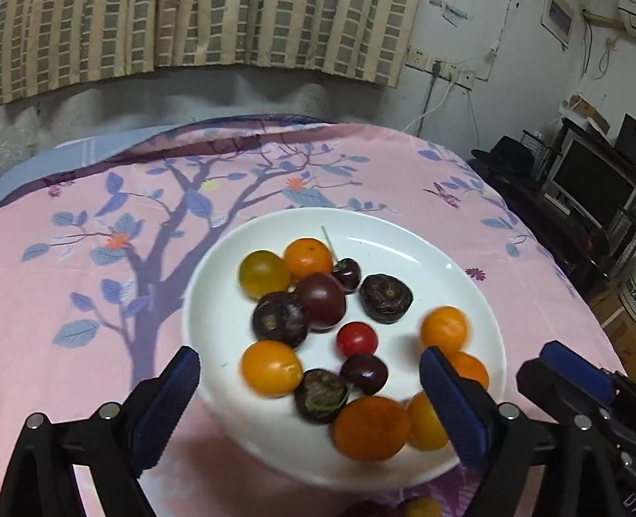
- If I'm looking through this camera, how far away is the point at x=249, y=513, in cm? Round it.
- Estimated at 12 cm.
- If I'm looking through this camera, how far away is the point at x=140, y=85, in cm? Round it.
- Estimated at 71 cm.
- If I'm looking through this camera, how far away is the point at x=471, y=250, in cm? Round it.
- Estimated at 35 cm.
